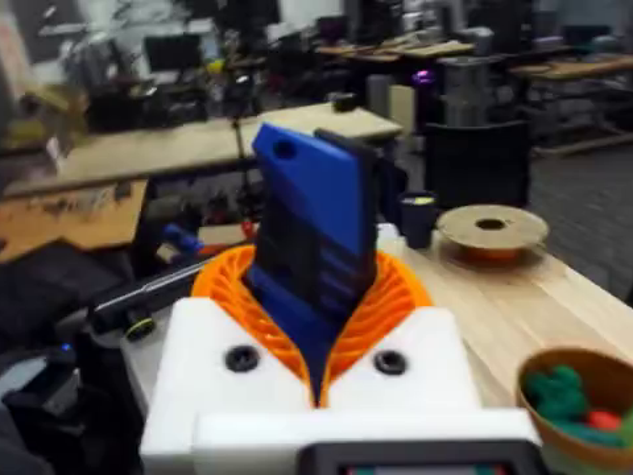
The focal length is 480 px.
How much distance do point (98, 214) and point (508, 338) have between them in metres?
1.49

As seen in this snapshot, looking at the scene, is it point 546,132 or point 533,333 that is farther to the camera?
point 546,132

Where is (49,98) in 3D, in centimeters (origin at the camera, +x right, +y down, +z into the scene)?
(-167.8, -87.5, 297.1)

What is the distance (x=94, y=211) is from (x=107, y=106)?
1.93 metres

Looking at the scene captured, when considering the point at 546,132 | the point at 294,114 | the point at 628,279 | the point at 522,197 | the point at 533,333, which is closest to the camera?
the point at 533,333

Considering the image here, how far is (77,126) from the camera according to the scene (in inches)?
120.15

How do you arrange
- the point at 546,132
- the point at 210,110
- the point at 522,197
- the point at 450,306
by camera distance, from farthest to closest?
the point at 546,132 → the point at 210,110 → the point at 522,197 → the point at 450,306

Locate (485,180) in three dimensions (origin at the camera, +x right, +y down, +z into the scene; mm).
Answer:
(680, -232, 1953)

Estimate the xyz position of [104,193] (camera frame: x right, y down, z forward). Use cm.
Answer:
(-86.5, -18.1, 194.6)

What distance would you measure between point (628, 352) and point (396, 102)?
13.122ft

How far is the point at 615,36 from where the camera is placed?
4.05 meters

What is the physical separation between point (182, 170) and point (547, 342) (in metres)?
1.92

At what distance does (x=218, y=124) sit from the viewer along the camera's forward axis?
307.4cm

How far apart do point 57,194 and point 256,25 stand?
4349mm

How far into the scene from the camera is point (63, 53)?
4724 mm

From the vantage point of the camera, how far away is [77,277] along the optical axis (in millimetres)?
1012

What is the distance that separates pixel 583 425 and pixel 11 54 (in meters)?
3.81

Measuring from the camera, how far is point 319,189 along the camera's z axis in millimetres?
164

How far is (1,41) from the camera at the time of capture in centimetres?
305.6

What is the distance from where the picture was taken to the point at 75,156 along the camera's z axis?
267.7 centimetres

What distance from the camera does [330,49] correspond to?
5698 mm

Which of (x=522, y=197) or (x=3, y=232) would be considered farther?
(x=522, y=197)

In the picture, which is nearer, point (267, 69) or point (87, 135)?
point (87, 135)
